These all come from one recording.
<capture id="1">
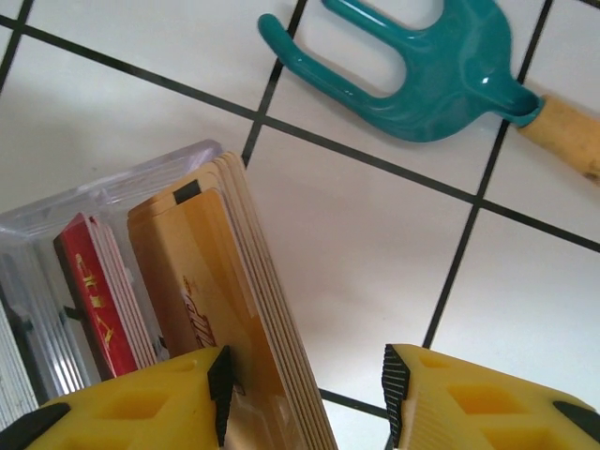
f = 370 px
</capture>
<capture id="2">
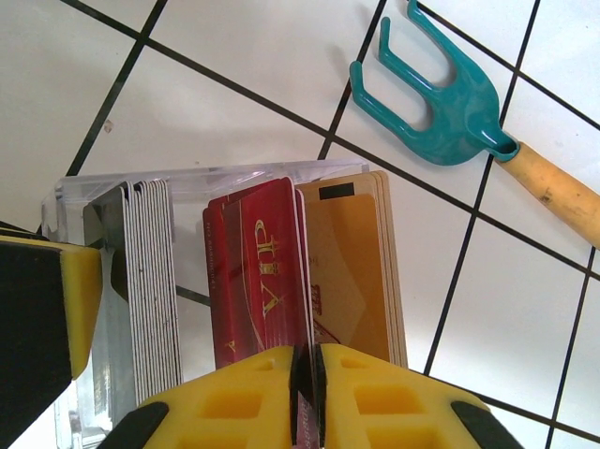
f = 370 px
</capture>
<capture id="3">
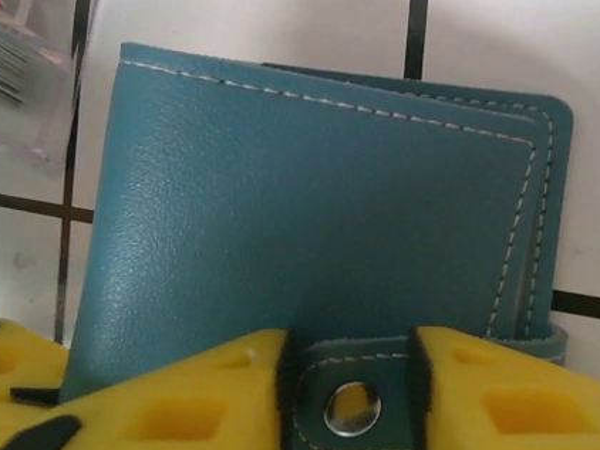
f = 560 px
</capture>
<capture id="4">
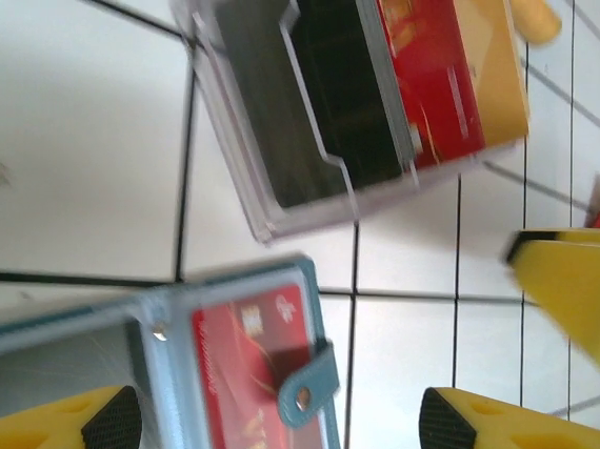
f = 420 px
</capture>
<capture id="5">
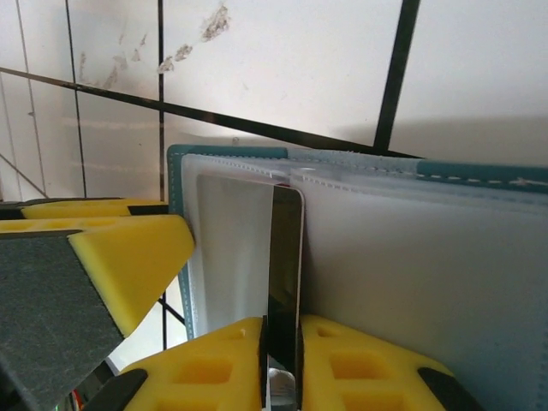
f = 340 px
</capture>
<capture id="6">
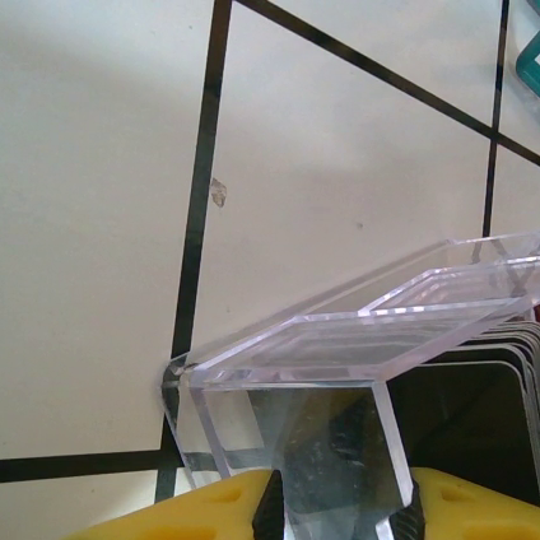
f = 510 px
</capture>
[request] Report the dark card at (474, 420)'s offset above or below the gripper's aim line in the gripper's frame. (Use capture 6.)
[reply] 2 cm up
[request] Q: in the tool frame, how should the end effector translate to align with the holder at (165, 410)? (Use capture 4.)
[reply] 4 cm to the left and 5 cm down
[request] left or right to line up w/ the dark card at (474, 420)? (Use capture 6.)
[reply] right
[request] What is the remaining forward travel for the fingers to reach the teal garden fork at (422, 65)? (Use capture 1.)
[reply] 10 cm
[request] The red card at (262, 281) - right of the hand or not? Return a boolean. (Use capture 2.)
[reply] false
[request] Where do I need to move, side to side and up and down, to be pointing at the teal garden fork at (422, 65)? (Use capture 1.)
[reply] 5 cm to the right and 6 cm up
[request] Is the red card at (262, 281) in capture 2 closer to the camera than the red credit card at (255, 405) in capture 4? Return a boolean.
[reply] true
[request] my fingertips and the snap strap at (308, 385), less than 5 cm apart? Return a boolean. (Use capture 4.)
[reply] false
